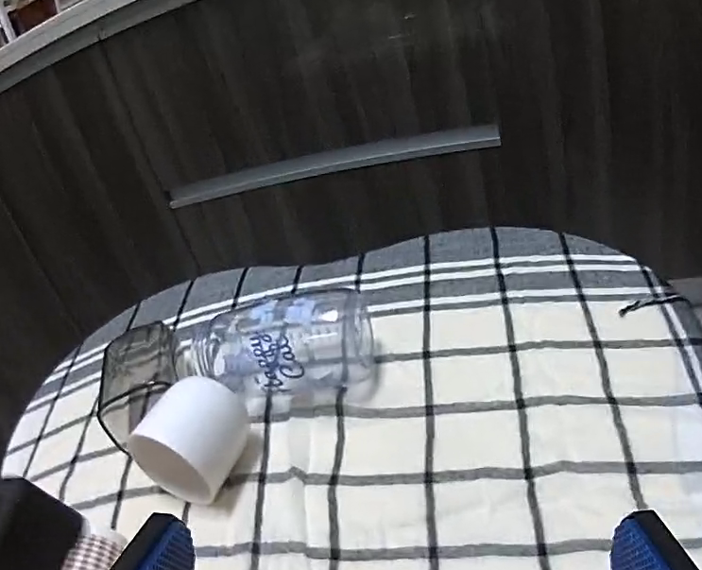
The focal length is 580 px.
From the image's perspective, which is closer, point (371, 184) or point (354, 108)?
point (354, 108)

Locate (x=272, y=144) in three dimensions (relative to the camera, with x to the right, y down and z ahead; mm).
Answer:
(-132, -237, 952)

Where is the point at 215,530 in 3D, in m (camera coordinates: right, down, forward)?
(-0.089, 0.153, 0.340)

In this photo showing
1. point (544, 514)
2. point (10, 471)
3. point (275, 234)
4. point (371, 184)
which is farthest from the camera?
point (275, 234)

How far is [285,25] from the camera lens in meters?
0.827

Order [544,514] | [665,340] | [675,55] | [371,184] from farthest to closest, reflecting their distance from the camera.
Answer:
[371,184] > [675,55] > [665,340] > [544,514]

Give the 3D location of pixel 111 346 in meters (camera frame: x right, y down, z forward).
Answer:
(-0.202, 0.047, 0.457)

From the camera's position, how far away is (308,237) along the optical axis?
41.21 inches

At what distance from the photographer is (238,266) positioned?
3.628 ft

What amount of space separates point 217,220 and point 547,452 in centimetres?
84.3

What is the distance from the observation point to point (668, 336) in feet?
1.190

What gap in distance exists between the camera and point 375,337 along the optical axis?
450 mm

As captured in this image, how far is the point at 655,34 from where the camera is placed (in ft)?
2.401

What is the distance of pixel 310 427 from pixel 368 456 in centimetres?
5.3

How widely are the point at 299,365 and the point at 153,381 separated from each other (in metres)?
0.113

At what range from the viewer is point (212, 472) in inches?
13.34

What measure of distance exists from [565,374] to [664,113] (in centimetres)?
65.2

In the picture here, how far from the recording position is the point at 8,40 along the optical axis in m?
1.238

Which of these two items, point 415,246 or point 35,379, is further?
point 35,379

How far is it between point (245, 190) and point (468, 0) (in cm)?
48.9

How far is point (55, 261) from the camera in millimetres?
1157

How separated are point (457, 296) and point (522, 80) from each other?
1.677ft

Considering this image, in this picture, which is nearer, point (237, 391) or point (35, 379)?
point (237, 391)
